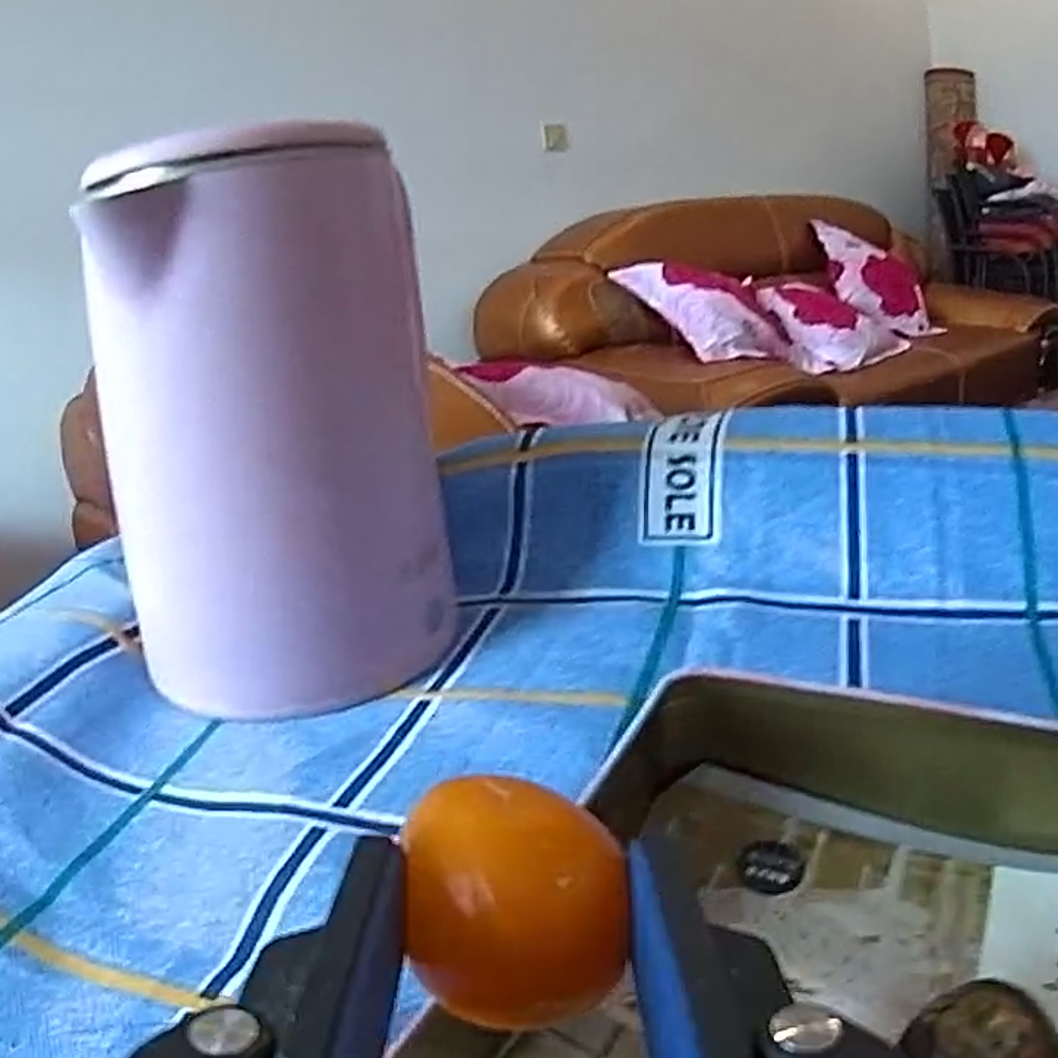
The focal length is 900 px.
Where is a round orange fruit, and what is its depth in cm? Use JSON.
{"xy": [520, 886], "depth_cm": 11.2}
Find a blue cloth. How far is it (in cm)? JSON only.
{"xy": [31, 859], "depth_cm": 25.8}
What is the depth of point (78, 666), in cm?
35.1
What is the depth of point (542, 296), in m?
2.305
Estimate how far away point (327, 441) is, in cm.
30.4
